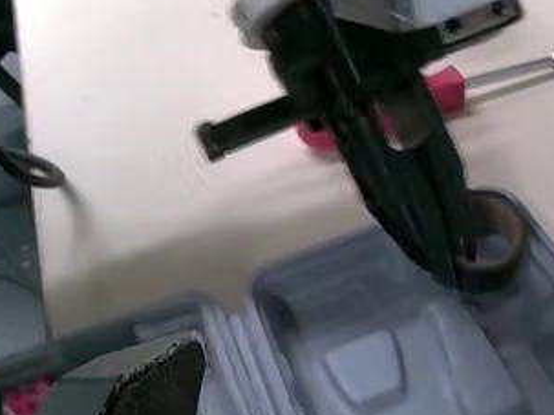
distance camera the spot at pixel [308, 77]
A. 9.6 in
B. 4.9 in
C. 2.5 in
A.
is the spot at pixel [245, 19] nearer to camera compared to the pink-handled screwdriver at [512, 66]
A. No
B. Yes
B.
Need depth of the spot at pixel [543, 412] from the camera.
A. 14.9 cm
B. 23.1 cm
B.
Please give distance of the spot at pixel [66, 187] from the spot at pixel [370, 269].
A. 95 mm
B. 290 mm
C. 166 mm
C.
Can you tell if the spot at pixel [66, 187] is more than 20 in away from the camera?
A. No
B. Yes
A.
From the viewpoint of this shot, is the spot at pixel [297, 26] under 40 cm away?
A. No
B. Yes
B.
